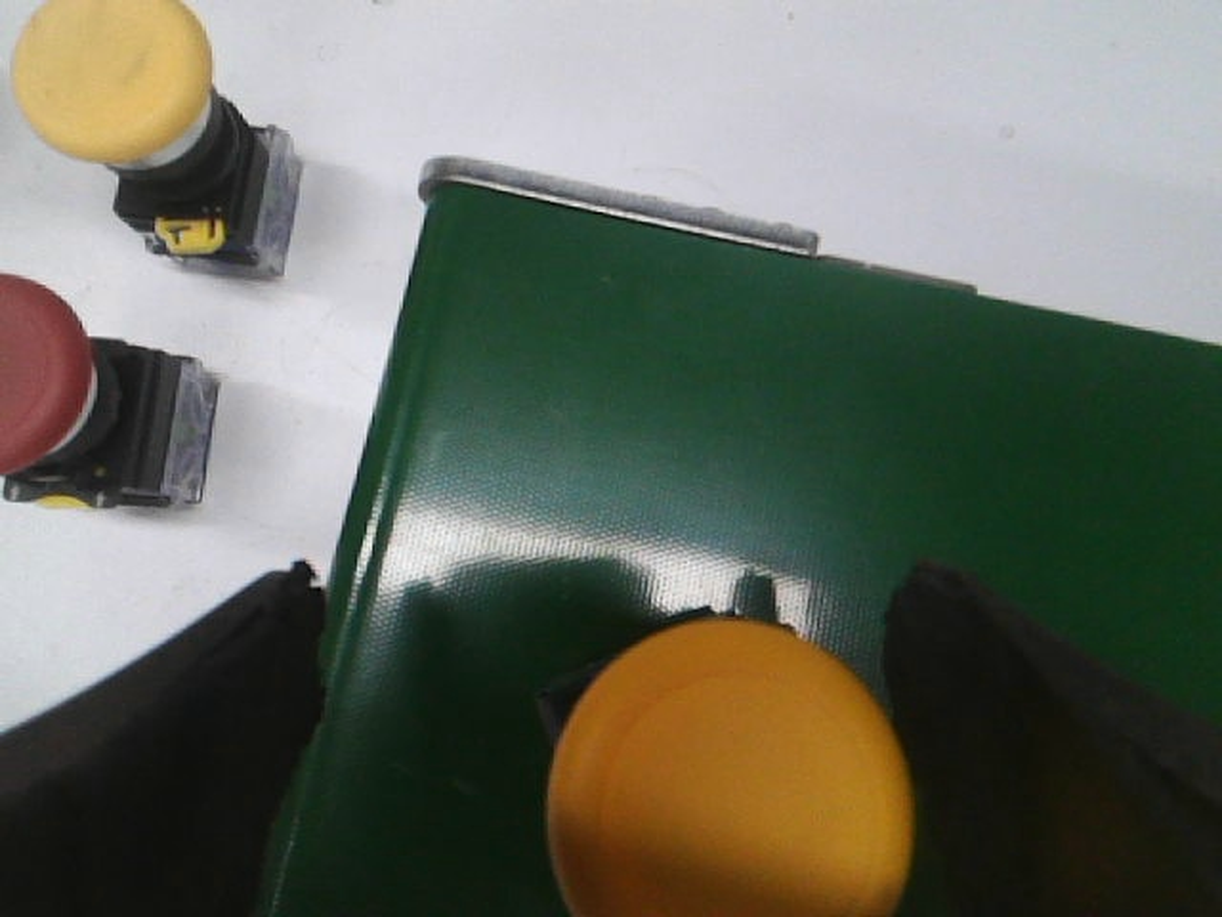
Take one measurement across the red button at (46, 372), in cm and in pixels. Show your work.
Physical size: about 3.0 cm
Edges: (46, 289), (46, 453)
Size in pixels = 453 - 289 = 164 px
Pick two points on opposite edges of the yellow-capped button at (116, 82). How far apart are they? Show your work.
Physical size: about 3.7 cm
Edges: (14, 82), (210, 82)
Size in pixels = 210 - 14 = 196 px
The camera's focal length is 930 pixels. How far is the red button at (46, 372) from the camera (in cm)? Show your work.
Distance from the camera = focal length * physical size / size in pixels = 930 * 3.0 / 164 = 17.0 cm
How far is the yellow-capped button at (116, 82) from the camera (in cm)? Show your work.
Distance from the camera = focal length * physical size / size in pixels = 930 * 3.7 / 196 = 17.6 cm
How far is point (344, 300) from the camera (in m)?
0.25
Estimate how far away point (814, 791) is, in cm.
9.4
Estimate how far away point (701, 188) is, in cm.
26.3
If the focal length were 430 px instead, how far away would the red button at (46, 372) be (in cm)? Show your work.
Distance from the camera = focal length * physical size / size in pixels = 430 * 3.0 / 164 = 7.9 cm
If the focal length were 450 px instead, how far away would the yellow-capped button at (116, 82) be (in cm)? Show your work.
Distance from the camera = focal length * physical size / size in pixels = 450 * 3.7 / 196 = 8.5 cm
